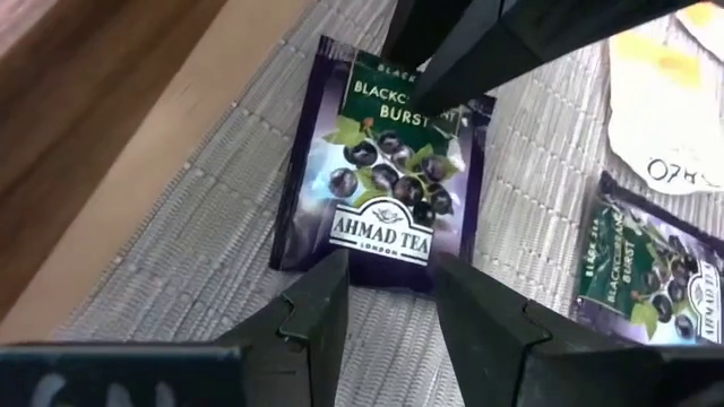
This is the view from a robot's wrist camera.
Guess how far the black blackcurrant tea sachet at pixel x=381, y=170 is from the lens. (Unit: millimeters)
That's 108 mm.
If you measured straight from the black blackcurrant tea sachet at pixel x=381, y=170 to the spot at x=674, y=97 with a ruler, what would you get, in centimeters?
17.2 cm
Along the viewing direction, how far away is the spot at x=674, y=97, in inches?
Its depth is about 7.1 in.
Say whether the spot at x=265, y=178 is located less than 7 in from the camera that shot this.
Yes.
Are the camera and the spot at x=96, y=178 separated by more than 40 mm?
Yes.
